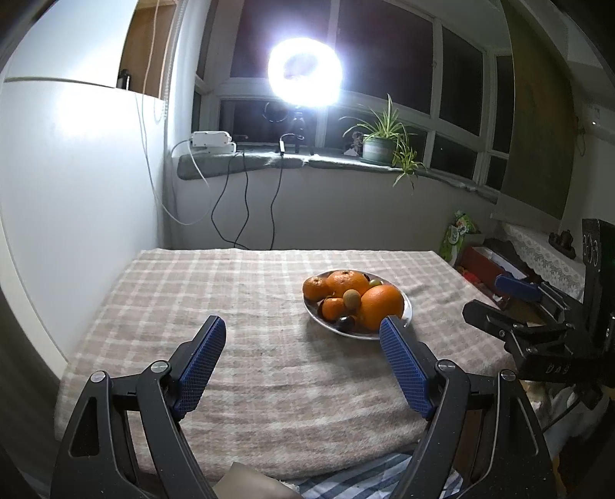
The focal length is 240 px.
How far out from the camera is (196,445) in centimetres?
16.3

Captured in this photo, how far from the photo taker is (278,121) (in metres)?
1.349

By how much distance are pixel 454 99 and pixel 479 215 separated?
1.219 meters

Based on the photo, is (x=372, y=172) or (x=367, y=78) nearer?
(x=372, y=172)

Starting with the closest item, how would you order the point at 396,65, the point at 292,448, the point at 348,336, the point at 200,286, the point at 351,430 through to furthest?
the point at 292,448, the point at 351,430, the point at 348,336, the point at 200,286, the point at 396,65

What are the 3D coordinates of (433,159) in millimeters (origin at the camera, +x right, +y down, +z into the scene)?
(1061, -782, 1614)

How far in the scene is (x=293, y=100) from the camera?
0.739 meters

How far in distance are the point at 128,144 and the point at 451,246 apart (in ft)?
4.133

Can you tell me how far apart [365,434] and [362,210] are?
30.26 inches

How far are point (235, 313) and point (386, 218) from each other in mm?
733

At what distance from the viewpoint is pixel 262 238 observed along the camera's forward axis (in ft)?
2.708

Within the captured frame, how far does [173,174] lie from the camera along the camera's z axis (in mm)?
664

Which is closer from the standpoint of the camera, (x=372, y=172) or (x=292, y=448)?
(x=292, y=448)

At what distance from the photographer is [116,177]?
1.217 feet

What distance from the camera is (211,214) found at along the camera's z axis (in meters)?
0.739

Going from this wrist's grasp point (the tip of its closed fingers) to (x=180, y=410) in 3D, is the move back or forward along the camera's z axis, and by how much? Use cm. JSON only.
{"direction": "back", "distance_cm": 7.1}

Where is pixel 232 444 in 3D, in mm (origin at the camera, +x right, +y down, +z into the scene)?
(-72, 190, 173)

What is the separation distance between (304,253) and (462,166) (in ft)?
6.624

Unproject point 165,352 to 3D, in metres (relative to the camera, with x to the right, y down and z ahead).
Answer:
(-0.188, 0.131, 0.261)

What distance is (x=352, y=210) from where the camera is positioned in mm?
847

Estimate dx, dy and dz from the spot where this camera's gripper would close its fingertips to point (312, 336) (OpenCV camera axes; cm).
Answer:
(1.3, 8.2, 19.4)

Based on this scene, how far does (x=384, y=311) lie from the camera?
0.301m

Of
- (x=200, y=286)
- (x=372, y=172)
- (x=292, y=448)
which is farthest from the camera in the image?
(x=372, y=172)

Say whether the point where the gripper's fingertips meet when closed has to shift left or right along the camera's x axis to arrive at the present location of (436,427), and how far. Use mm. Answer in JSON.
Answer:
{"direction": "right", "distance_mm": 38}

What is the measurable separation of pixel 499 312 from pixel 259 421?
0.797ft

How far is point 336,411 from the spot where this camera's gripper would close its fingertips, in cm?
17.2
